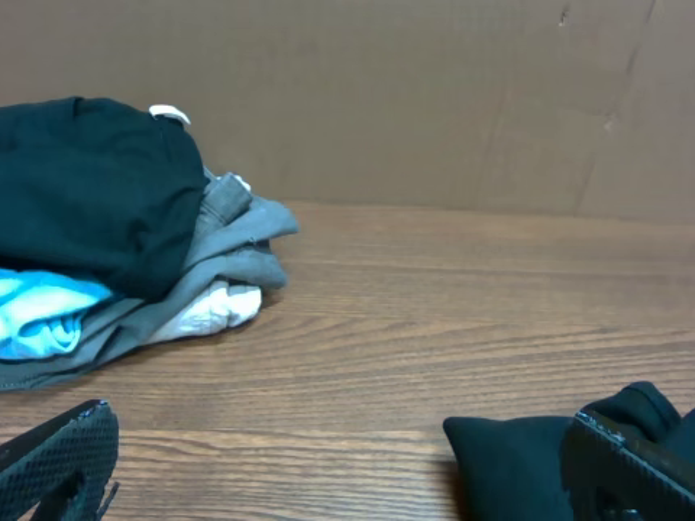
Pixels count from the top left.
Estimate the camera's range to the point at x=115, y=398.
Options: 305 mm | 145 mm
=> 305 mm
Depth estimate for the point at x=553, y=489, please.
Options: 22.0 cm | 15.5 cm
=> 22.0 cm
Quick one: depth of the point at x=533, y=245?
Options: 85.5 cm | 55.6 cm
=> 55.6 cm
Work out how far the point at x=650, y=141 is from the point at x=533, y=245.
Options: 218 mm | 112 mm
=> 218 mm
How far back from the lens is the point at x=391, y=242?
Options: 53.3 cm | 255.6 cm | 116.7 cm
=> 53.3 cm
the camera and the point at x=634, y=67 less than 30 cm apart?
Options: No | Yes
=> No
